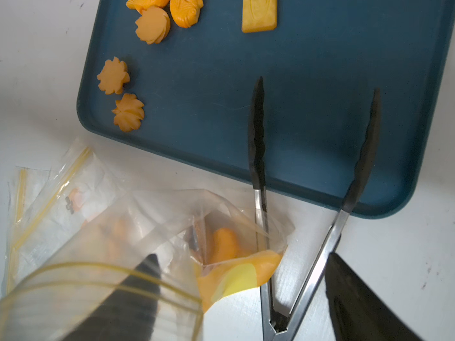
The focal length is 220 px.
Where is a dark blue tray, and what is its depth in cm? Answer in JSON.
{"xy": [343, 55], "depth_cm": 20.1}
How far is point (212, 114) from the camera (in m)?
0.23
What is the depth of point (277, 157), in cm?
21.1
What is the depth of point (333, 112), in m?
0.20
